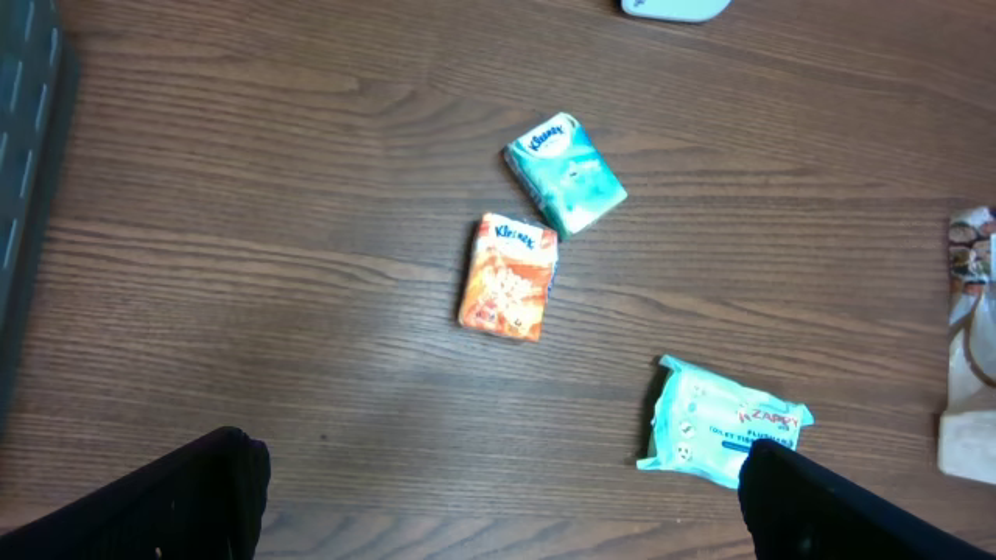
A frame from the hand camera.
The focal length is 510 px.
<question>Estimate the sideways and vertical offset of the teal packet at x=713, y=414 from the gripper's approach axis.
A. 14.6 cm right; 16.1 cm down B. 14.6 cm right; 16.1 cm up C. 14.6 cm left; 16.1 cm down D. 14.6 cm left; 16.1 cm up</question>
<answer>A</answer>
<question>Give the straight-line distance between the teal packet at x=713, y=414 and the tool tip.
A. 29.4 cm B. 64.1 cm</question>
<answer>A</answer>
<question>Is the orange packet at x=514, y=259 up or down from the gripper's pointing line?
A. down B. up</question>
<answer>A</answer>
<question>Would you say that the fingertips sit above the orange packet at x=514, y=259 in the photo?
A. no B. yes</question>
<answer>A</answer>
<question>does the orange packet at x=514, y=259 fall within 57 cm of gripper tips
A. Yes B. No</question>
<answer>A</answer>
